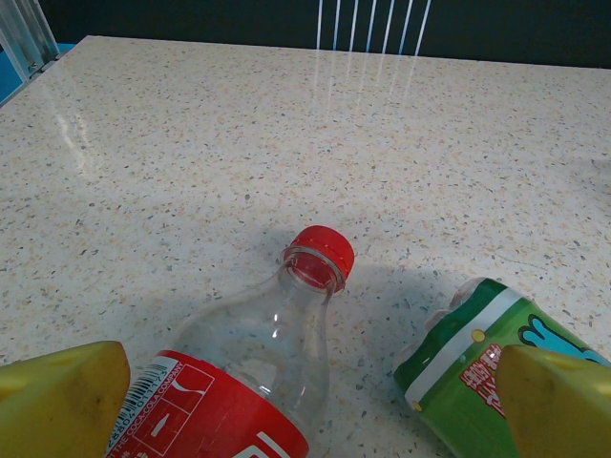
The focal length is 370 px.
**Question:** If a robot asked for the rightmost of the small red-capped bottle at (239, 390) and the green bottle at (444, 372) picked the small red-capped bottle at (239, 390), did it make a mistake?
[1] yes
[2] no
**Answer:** 1

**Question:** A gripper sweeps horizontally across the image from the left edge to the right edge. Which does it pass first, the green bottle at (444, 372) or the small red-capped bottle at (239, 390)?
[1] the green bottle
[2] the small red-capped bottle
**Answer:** 2

